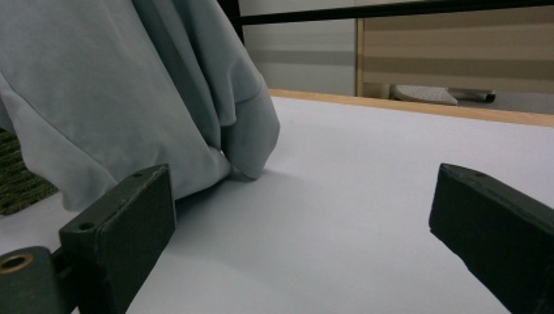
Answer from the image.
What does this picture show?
A grey-blue cloth hangs down onto a white tabletop with a wooden edge, seen between the two dark jaws of an open gripper.
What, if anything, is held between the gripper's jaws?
Nothing, the jaws are open
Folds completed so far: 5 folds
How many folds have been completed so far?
5 folds have been completed so far.
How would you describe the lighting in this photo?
Dim and soft
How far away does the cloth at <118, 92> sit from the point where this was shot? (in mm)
194
